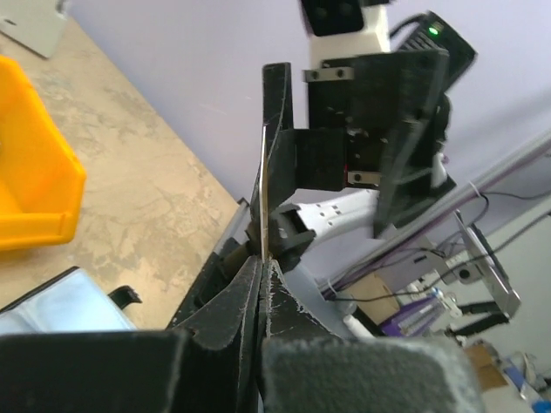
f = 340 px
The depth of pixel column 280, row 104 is 9.8 inches.
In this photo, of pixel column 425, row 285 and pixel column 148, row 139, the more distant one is pixel column 425, row 285.
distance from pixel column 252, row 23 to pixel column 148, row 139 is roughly 12.0 inches
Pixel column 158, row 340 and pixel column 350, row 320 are 32.6 inches apart.
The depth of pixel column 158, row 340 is 1.3 inches.
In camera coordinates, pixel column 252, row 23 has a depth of 26.3 inches.
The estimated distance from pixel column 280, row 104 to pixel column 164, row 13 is 22.6 inches.
